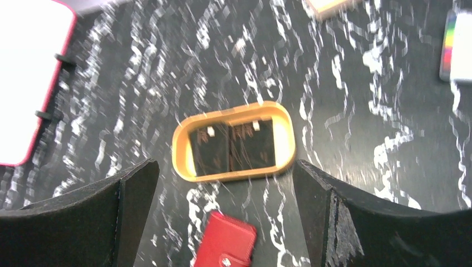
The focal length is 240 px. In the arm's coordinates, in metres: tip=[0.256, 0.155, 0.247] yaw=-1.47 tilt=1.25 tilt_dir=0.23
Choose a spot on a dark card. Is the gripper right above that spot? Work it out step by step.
Dark card: pixel (209, 137)
Going straight down, the gripper lands at: (285, 198)
Error right in the image ≈ -0.113 m
Error up in the image ≈ 0.099 m
Image right, in the arm's axes = (cos(yaw), sin(yaw)) = (cos(-1.47), sin(-1.47)) = (0.101, -0.995)
Image up, in the arm's axes = (-sin(yaw), cos(yaw)) = (0.995, 0.101)
Move = error right * image right + error up * image up = -0.113 * (0.101, -0.995) + 0.099 * (0.995, 0.101) = (0.087, 0.122) m
Target = tip + move = (0.256, 0.155) + (0.087, 0.122) = (0.343, 0.277) m
Length of the move = sqrt(0.087^2 + 0.122^2) = 0.150 m
Lined up (within 0.02 m)? 0.150 >= 0.02, so no
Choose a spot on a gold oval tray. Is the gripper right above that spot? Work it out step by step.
Gold oval tray: pixel (268, 110)
Going straight down, the gripper lands at: (285, 198)
Error right in the image ≈ -0.013 m
Error up in the image ≈ 0.131 m
Image right, in the arm's axes = (cos(yaw), sin(yaw)) = (cos(-1.47), sin(-1.47)) = (0.101, -0.995)
Image up, in the arm's axes = (-sin(yaw), cos(yaw)) = (0.995, 0.101)
Move = error right * image right + error up * image up = -0.013 * (0.101, -0.995) + 0.131 * (0.995, 0.101) = (0.129, 0.026) m
Target = tip + move = (0.256, 0.155) + (0.129, 0.026) = (0.385, 0.181) m
Length of the move = sqrt(0.129^2 + 0.026^2) = 0.132 m
Lined up (within 0.02 m)? 0.132 >= 0.02, so no
